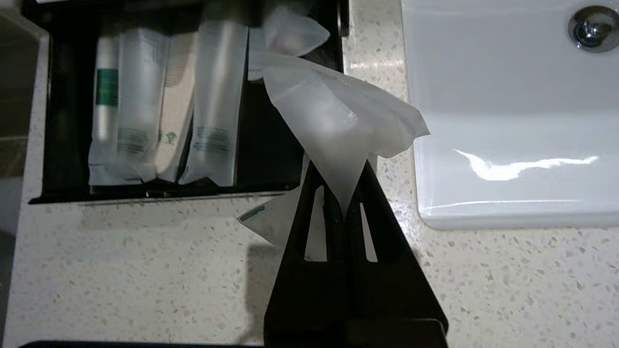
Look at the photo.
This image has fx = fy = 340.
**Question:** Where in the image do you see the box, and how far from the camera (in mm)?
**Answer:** (268, 155), 242 millimetres

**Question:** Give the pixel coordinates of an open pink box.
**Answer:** I don't see an open pink box.

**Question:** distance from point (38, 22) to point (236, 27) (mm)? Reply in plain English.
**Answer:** I get 133 millimetres.

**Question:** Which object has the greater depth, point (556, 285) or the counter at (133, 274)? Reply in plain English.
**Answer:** The counter at (133, 274), it's more distant.

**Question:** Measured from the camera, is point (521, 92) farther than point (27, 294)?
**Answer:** Yes

